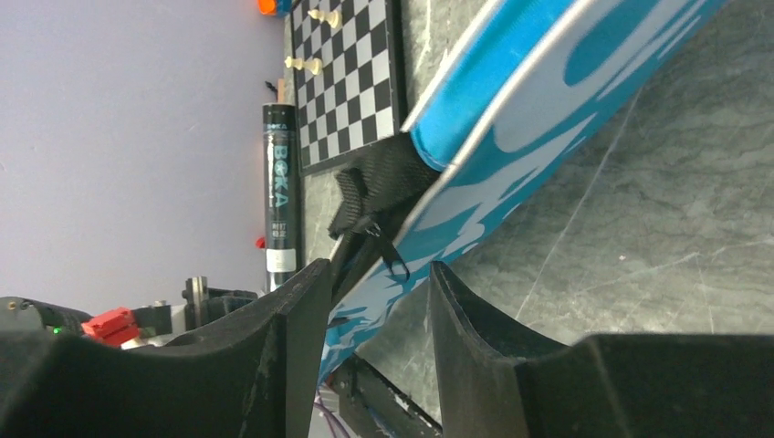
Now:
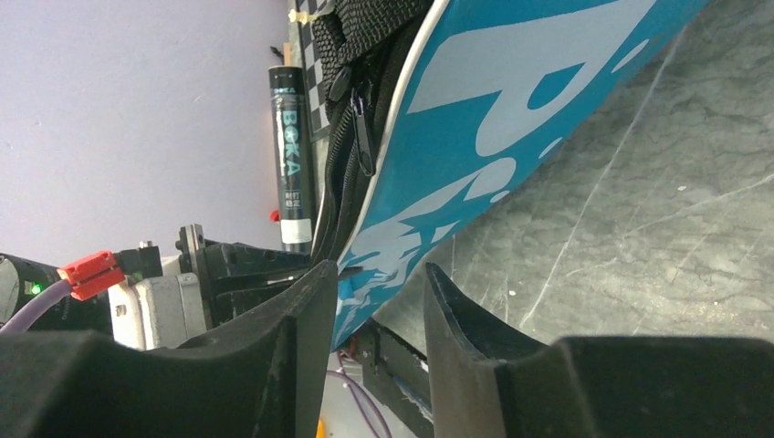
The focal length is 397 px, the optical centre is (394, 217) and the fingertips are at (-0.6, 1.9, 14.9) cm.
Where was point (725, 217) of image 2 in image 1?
[655, 287]
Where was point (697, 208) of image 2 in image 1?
[634, 276]
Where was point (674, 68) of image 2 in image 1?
[616, 155]
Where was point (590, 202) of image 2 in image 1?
[548, 261]
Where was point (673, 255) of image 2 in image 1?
[615, 316]
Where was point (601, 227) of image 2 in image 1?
[556, 285]
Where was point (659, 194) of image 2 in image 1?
[604, 261]
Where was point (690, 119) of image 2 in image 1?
[629, 200]
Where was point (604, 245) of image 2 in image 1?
[559, 301]
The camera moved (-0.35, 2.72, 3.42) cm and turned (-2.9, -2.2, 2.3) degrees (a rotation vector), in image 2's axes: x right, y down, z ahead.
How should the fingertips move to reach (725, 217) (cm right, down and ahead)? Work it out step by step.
In image 1: (655, 287)
Lens distortion: small
With the camera's turn undone = (655, 287) rotated by (2.9, 2.2, -2.3) degrees = (678, 257)
Disparity in x = 678 - 725 = -47 px
Pixels from centre = 678 - 394 = 284 px
Depth = (focal length * move right - pixels from centre * move ahead) / disparity = (397 * (-0.35) - 284 * 3.42) / (-47) = (-138.95 - 971.28) / (-47) = -1110.23 / (-47) = 23.6 cm
Right of the camera ≈ 20.0 cm
Down from the camera ≈ 0.0 cm
Offset = (right, down, depth) - fingertips = (20.0, 0.0, 23.6) - (-0.6, 1.9, 14.9) = (20.6, -1.9, 8.7) cm
Between the fingers? no
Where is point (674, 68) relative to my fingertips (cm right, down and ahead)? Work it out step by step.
In image 1: (616, 155)
Lens distortion: small
With the camera's turn undone = (616, 155) rotated by (2.9, 2.2, -2.3) degrees = (636, 123)
Disparity in y = 123 - 68 = 55 px
Pixels from centre = 123 - 217 = -94 px
Depth = (focal length * move down - pixels from centre * move ahead) / disparity = (397 * 2.72 - (-94) * 3.42) / 55 = (1079.84 - (-321.48)) / 55 = 1401.32 / 55 = 25.5 cm
Right of the camera ≈ 18.2 cm
Down from the camera ≈ -9.7 cm
Offset = (right, down, depth) - fingertips = (18.2, -9.7, 25.5) - (-0.6, 1.9, 14.9) = (18.8, -11.6, 10.6) cm
Between the fingers? no
